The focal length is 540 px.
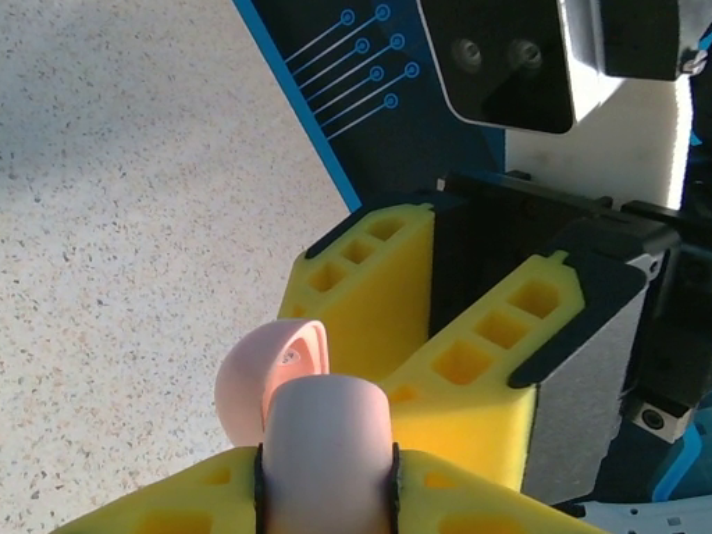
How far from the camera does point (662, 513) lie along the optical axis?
1.341ft

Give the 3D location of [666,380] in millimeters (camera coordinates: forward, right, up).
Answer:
(141, 79, -29)

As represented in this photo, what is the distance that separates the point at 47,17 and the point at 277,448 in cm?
39.9

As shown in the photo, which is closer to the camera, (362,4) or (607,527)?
(607,527)

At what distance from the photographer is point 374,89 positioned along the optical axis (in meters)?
0.672

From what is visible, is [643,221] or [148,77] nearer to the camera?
[643,221]

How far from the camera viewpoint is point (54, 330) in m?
0.276

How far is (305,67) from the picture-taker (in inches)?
27.06

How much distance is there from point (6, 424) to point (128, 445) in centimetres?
6.7

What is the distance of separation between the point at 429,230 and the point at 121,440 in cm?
22.3

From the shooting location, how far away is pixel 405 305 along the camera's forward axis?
0.159 metres

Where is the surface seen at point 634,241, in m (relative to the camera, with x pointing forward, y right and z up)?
(0.127, 0.063, 0.006)

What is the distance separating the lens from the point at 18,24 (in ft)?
1.099

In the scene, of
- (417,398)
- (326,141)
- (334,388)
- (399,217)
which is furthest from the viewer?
(326,141)

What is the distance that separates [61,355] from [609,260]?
0.264 meters

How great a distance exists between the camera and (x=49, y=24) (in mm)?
357

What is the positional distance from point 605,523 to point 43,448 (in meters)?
0.395

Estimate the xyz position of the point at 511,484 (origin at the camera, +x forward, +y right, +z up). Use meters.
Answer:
(0.111, 0.032, -0.045)

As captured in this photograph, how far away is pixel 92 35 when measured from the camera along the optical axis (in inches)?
15.39

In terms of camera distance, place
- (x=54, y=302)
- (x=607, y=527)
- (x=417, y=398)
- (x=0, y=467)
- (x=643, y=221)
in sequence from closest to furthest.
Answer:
(x=417, y=398) → (x=643, y=221) → (x=0, y=467) → (x=54, y=302) → (x=607, y=527)

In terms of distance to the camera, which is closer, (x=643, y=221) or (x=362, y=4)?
(x=643, y=221)

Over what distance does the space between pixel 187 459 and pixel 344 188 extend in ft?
1.445

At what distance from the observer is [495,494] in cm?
7.6
